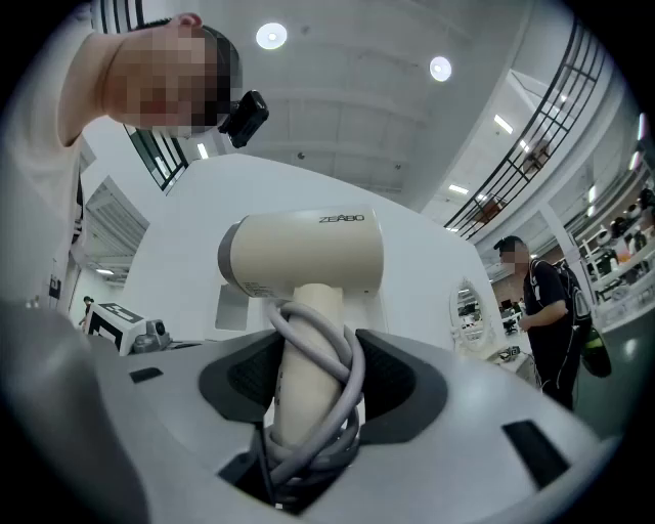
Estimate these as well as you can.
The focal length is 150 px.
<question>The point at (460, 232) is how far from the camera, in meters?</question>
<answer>Roughly 3.431 m.</answer>
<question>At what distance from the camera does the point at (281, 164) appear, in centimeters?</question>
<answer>Roughly 173.2 cm.</answer>
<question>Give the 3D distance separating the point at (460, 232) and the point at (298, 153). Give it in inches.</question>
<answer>Roughly 194.2 in.</answer>
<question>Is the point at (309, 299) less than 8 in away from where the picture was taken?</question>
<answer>Yes.</answer>
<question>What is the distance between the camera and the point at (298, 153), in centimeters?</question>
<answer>Roughly 370.8 cm.</answer>
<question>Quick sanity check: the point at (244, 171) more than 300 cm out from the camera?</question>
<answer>No.</answer>
